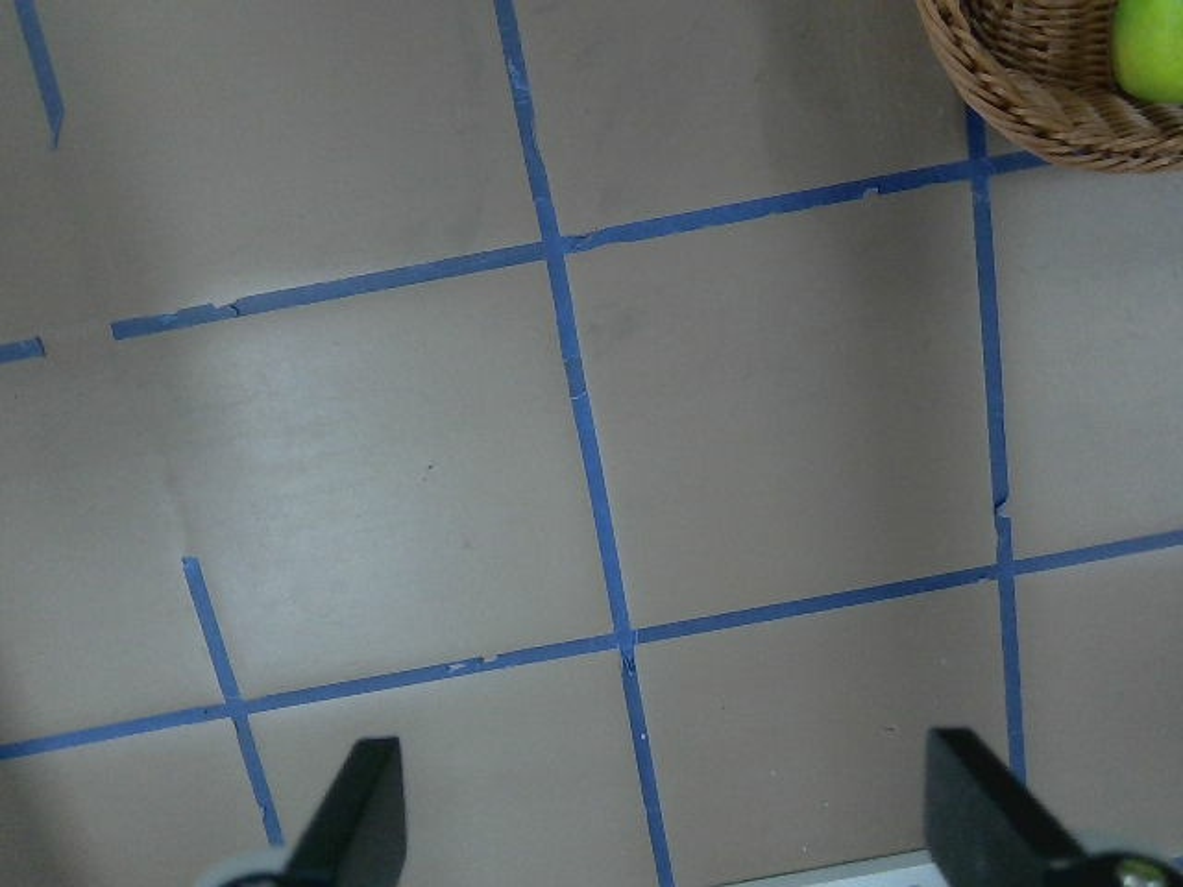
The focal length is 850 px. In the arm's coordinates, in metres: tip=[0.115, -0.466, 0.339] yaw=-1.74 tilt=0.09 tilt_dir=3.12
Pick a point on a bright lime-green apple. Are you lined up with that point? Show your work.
Bright lime-green apple: pixel (1156, 82)
Going straight down, the gripper lands at: (610, 439)
Gap right in the image ~ 0.261 m
Gap up in the image ~ 0.178 m
Image right, in the arm's axes = (cos(yaw), sin(yaw)) = (cos(-1.74), sin(-1.74)) = (-0.168, -0.986)
Image up, in the arm's axes = (-sin(yaw), cos(yaw)) = (0.986, -0.168)
Move = gap right * image right + gap up * image up = 0.261 * (-0.168, -0.986) + 0.178 * (0.986, -0.168) = (0.132, -0.287) m
Goal = tip + move = (0.115, -0.466) + (0.132, -0.287) = (0.247, -0.753) m
Length of the move = sqrt(0.132**2 + (-0.287)**2) = 0.316 m
Lined up (within 0.02 m)? 0.316 >= 0.02, so no
